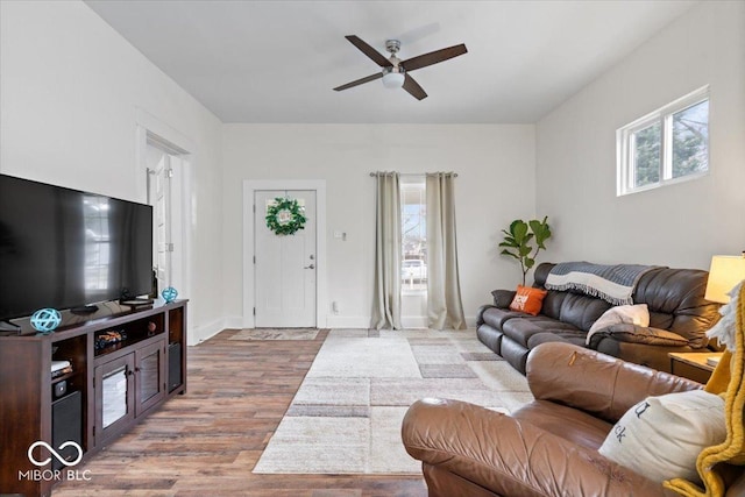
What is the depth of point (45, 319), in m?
1.76
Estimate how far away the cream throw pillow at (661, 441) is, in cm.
87.9
